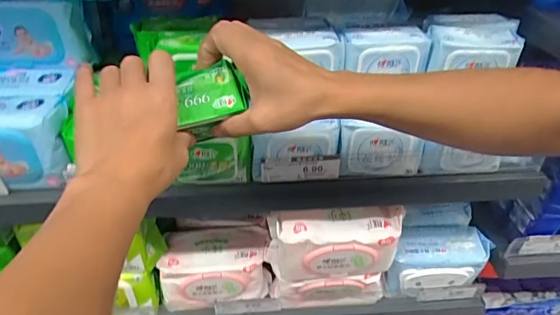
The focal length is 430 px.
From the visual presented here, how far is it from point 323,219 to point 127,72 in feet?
1.15

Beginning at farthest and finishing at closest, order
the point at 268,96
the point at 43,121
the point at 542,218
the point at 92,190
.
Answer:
1. the point at 542,218
2. the point at 43,121
3. the point at 268,96
4. the point at 92,190

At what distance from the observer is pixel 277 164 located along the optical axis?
1.726ft

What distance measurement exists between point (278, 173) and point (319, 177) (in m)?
0.06

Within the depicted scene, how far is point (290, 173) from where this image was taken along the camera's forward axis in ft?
1.78

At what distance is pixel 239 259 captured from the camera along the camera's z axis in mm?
672

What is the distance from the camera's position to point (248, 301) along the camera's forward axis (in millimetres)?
688

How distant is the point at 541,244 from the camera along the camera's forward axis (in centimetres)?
66.6

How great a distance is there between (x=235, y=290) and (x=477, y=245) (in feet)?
1.29

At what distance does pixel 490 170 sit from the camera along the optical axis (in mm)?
567

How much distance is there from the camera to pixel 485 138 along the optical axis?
0.40 m

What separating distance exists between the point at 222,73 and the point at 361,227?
0.32m

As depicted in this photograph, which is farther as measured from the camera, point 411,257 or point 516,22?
point 411,257

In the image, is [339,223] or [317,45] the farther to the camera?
[339,223]

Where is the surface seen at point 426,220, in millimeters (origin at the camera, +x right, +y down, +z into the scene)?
(252, 109, 740)

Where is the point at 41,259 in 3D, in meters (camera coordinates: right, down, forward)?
(-0.124, 0.053, 0.221)

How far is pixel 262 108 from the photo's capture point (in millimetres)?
378

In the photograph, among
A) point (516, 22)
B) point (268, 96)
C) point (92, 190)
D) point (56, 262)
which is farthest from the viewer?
point (516, 22)

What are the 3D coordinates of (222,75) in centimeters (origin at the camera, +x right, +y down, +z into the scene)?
(-5.3, -7.6, 39.2)

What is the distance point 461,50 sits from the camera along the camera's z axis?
20.78 inches

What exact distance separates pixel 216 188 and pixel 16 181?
0.787 ft

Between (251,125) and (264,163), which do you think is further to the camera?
(264,163)

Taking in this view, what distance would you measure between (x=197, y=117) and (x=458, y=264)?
50.4 centimetres
